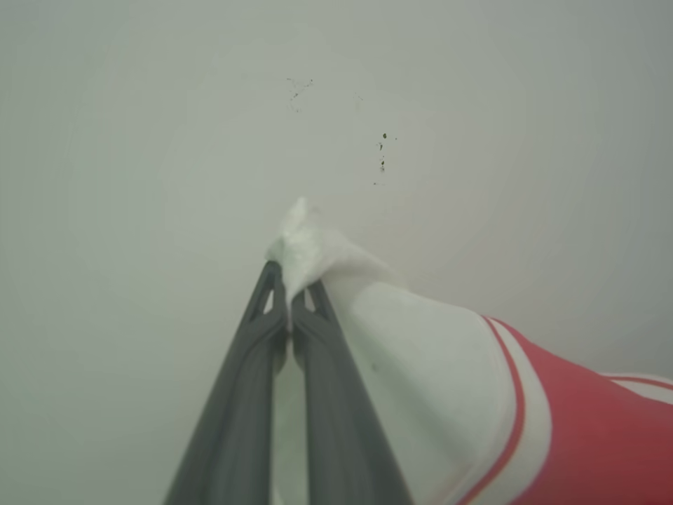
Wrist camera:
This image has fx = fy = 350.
[INFO] camera range to the plain pale wall at (35, 174): 309 mm
[INFO] estimated depth of the point at (226, 291): 354 mm
[INFO] the point at (70, 43) z-depth: 299 mm
[INFO] closest to lens, the point at (116, 211) or the point at (456, 224): the point at (116, 211)
[INFO] distance camera to the point at (569, 95): 420 mm
